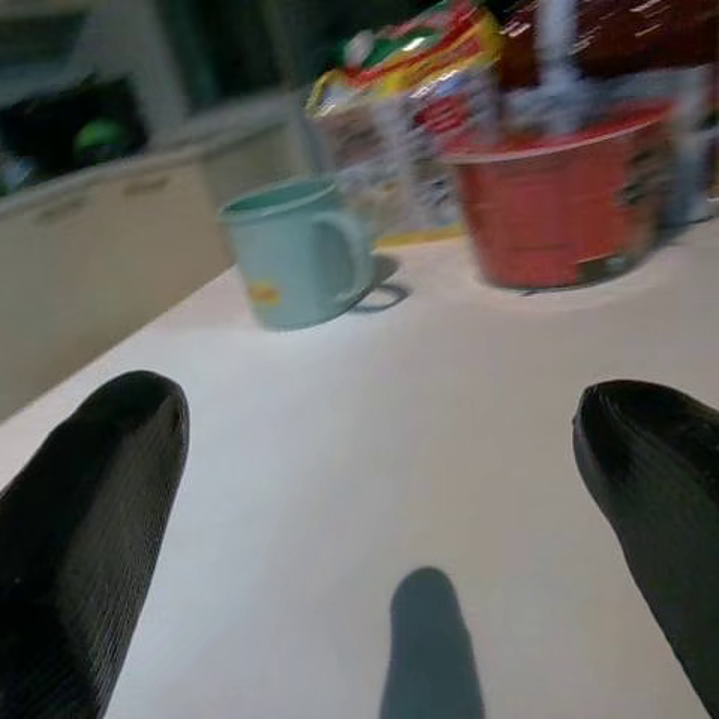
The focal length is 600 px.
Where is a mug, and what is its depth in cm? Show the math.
Position in the image: (303, 250)
Opposite edges: (241, 272), (366, 230)
Span in pixels = √((366 - 241)² + (272 - 230)²) = 132 px
True span ≈ 8.7 cm
Distance from the camera = focal length × true span / span in pixels = 600 × 8.7 / 132 = 39.5 cm
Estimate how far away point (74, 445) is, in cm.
7.4
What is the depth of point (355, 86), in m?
0.479
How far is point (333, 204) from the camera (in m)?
0.371
